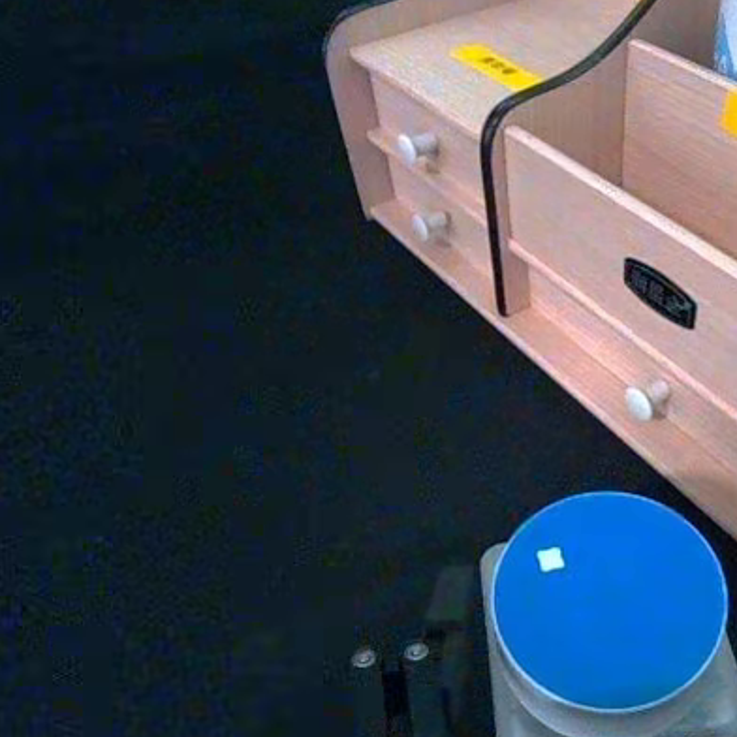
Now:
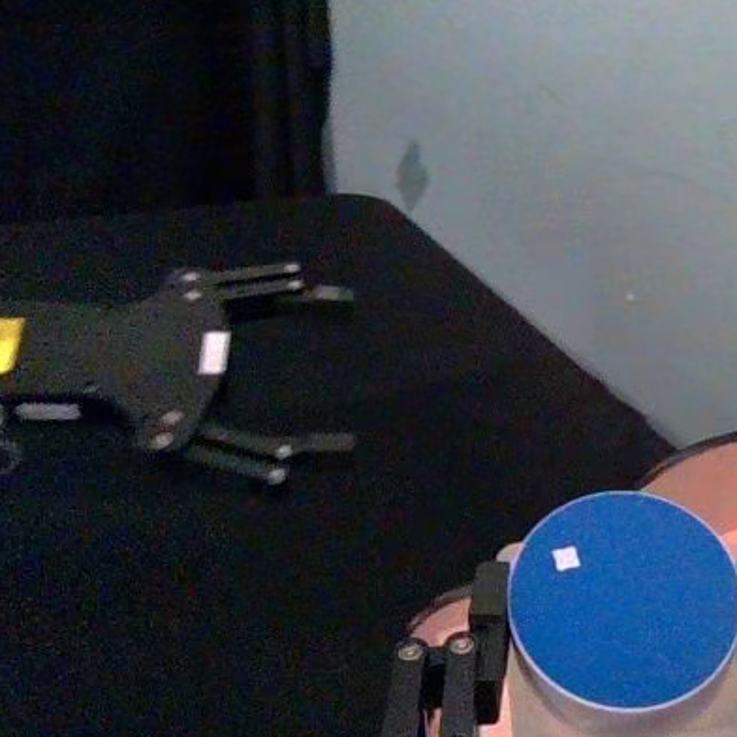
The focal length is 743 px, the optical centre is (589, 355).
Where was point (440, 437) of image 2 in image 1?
hidden
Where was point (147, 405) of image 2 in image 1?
out of view
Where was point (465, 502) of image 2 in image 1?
hidden
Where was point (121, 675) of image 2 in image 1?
[108, 214]
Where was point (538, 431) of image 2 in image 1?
hidden
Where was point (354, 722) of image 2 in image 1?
[316, 207]
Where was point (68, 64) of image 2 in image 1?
out of view
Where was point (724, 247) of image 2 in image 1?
out of view
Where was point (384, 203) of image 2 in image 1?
out of view
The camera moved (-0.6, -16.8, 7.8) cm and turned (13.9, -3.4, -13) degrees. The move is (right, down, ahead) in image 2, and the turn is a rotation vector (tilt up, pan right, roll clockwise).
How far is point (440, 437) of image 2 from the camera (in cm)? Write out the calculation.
In image 1: hidden, so can't triangulate
Estimated depth ≈ 48.5 cm
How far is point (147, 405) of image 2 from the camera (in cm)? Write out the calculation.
In image 1: out of view, so can't triangulate
Estimated depth ≈ 27.6 cm
